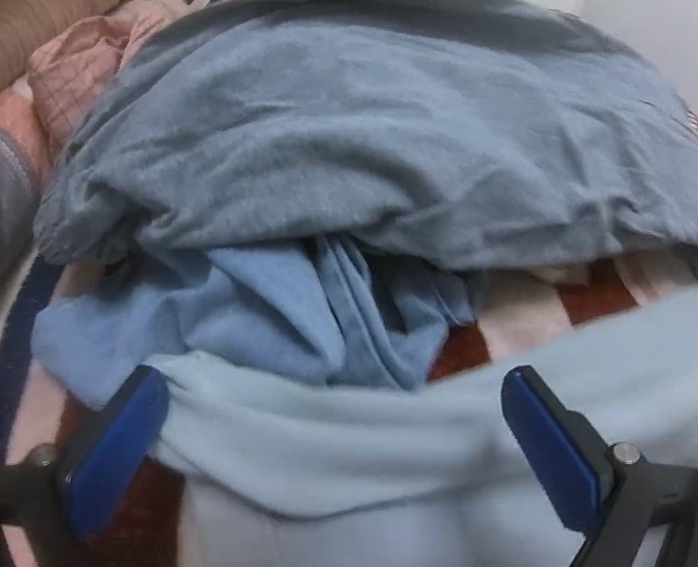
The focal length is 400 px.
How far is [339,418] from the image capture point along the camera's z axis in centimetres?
13.3

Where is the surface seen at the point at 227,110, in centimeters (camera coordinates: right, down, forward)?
(-4.9, -7.0, 14.5)

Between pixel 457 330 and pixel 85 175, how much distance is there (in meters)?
0.20

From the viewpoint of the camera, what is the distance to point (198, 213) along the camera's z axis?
0.14 m

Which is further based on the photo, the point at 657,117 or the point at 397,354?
the point at 657,117

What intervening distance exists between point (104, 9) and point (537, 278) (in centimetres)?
50.3

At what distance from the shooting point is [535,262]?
189 mm

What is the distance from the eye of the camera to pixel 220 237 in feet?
0.47

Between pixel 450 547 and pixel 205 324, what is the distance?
125 mm

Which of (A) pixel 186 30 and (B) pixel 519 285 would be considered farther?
(B) pixel 519 285

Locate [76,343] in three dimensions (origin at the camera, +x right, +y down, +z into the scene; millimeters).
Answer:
(-131, 32, 158)

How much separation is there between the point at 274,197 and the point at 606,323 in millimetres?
198

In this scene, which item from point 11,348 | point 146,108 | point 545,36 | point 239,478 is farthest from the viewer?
point 545,36

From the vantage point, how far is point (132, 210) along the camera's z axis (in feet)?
0.48

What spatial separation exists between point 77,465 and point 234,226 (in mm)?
101

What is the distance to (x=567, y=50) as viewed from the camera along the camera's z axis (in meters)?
0.22

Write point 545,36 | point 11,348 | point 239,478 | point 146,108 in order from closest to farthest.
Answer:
point 239,478, point 146,108, point 11,348, point 545,36

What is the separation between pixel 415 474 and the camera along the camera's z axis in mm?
127

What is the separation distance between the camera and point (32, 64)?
17.9cm

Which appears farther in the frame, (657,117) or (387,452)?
(657,117)

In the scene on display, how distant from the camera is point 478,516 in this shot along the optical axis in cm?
12.8

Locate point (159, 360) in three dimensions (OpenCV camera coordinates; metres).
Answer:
(-0.065, 0.028, 0.124)

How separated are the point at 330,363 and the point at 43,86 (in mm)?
270
